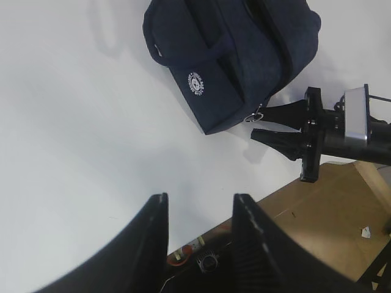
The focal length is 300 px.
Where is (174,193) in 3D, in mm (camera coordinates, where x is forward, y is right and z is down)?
(448, -31, 84)

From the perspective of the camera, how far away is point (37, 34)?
1.510 ft

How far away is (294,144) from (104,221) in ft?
0.888

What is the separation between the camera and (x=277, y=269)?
0.069 meters

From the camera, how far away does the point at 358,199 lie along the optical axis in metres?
1.389

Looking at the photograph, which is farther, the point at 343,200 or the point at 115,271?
the point at 343,200

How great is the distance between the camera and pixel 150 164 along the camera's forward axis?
17.72 inches

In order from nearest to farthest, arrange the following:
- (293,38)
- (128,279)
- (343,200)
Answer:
(128,279), (293,38), (343,200)

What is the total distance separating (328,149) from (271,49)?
136mm

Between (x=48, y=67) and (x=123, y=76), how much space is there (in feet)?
0.355

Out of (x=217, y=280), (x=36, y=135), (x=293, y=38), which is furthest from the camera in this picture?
(x=217, y=280)

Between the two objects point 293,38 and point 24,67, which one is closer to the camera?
point 293,38

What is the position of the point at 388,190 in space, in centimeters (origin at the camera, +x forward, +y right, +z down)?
(139.8, 88.7, 24.7)

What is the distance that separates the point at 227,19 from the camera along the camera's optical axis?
0.315 meters

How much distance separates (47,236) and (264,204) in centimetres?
101.6

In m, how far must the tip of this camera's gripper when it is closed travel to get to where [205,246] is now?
1.065

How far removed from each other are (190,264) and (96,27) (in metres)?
0.867

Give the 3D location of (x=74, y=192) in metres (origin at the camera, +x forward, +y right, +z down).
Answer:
(0.414, -0.166, 0.077)

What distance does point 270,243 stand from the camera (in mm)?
82

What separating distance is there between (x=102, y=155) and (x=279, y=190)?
0.289m

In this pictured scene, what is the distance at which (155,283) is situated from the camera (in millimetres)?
93

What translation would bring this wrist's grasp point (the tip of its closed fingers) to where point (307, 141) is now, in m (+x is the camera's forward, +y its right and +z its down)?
(0.236, 0.129, -0.029)

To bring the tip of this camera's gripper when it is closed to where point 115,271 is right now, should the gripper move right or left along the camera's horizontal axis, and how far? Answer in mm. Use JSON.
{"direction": "left", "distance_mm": 21}

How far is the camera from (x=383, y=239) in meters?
1.360

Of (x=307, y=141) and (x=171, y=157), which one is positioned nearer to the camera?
(x=307, y=141)

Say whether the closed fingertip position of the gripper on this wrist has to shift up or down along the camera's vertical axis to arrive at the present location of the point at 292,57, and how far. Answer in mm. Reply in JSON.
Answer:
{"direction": "up", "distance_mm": 122}

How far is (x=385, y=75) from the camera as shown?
0.608 m
